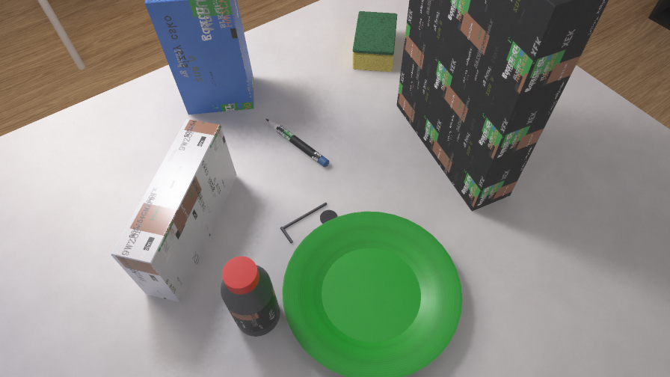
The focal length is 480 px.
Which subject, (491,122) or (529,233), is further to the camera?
(529,233)

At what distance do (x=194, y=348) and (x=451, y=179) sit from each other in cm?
34.3

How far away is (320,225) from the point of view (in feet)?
1.754

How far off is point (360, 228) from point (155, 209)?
21.6cm

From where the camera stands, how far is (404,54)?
58.2cm

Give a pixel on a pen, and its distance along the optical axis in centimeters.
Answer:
(300, 143), 61.1 centimeters

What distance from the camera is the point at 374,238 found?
534mm

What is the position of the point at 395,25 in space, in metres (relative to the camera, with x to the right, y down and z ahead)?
(0.087, -0.236, 0.698)

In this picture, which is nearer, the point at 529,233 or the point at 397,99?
the point at 529,233

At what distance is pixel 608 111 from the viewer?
0.646 m

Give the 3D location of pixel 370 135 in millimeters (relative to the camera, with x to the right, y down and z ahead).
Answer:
(47, -70, 631)

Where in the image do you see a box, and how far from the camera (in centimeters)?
(178, 212), 46.1 centimeters

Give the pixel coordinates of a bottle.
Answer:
[250, 296]

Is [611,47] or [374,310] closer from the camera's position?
[374,310]

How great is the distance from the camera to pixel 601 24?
202.9 cm

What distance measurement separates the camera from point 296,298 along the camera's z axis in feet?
1.611

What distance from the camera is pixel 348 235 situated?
1.753ft

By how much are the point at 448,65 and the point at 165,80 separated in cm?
41.5

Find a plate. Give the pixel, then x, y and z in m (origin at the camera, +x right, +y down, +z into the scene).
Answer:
(372,295), at (0.039, 0.112, 0.501)

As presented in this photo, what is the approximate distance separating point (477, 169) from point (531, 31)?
0.178 metres

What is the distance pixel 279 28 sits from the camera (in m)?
0.759
